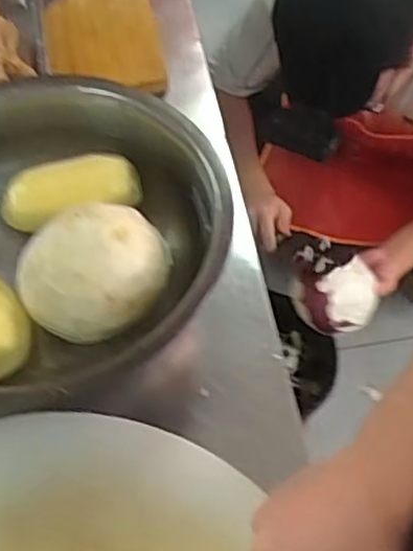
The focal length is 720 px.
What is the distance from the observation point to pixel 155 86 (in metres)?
0.85

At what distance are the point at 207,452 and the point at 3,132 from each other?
378 mm

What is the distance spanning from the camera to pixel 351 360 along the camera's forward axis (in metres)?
1.56

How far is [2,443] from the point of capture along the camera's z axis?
0.58 metres

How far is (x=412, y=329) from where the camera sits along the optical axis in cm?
159.7

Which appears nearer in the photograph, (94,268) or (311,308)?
(94,268)

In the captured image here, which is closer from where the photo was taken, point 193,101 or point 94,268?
point 94,268

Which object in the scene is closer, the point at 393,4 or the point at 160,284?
the point at 160,284

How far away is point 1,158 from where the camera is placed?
73.1cm

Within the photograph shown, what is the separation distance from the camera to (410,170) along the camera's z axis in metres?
1.36

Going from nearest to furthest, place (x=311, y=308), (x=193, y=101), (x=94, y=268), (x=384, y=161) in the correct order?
(x=94, y=268) < (x=193, y=101) < (x=311, y=308) < (x=384, y=161)

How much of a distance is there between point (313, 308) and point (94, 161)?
19.37 inches

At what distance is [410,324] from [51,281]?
115.5 centimetres

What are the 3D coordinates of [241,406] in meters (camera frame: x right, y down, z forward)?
(0.030, 0.113, 0.626)

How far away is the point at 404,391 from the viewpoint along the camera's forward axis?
0.41m

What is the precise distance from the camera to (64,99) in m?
0.74

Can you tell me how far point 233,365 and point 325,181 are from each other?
2.517 ft

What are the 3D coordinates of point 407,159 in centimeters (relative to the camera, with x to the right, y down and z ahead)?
(38.6, -22.4, 140.2)

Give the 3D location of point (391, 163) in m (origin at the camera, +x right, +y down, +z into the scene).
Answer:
(0.357, -0.217, 1.409)

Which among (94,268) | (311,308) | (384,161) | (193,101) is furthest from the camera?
(384,161)

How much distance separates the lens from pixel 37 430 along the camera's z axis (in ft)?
1.91

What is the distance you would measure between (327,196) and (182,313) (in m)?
0.84
